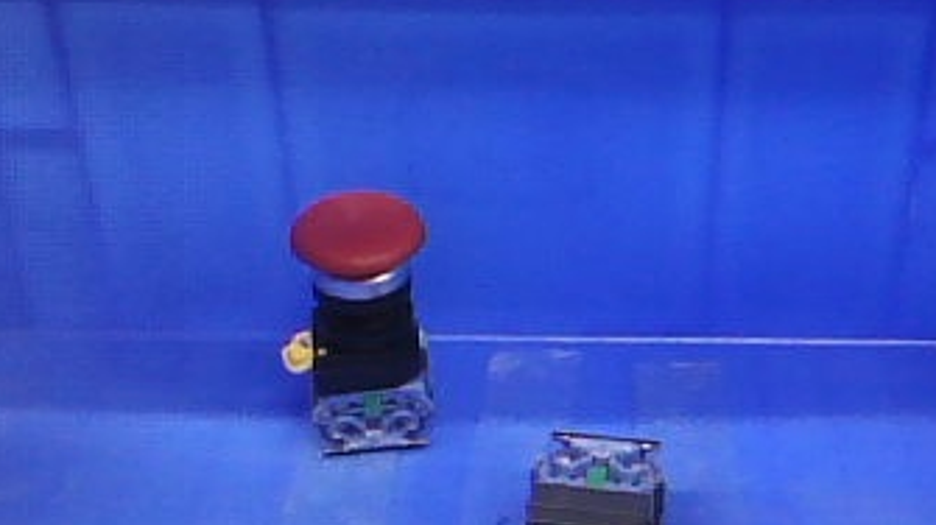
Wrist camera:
Prompt: How wide do my fingers need to spread to hold the dark red button (millimeters)? Write numbers in words.
Response: thirty-five millimetres

Prompt: How far into the scene is the dark red button, counting from the camera (millimeters)? Write numbers in words.
Response: three hundred sixty-five millimetres

